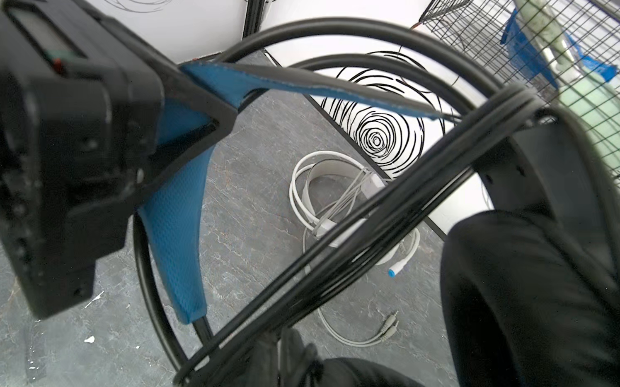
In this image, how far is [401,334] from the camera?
1.559 feet

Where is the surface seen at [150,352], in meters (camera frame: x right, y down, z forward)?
(-0.201, 0.187, 0.332)

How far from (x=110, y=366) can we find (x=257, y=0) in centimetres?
74.1

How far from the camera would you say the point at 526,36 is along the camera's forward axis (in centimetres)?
34.1

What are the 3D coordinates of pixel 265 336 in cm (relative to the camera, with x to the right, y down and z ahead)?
(-1.5, 4.2, 8.8)

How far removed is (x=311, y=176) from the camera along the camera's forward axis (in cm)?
53.7

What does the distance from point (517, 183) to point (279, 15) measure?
735mm

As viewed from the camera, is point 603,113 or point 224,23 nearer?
point 603,113

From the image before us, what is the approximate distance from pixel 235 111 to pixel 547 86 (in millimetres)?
348

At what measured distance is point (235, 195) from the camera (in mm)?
480

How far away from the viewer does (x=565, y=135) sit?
94 millimetres

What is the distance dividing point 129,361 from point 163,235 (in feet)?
0.980

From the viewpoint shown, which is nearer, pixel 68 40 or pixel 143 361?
pixel 68 40

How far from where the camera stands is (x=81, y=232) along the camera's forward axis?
6.2 centimetres

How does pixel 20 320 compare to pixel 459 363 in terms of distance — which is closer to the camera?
pixel 459 363

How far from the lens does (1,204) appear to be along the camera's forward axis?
0.064 meters

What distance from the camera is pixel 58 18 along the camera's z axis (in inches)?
2.59
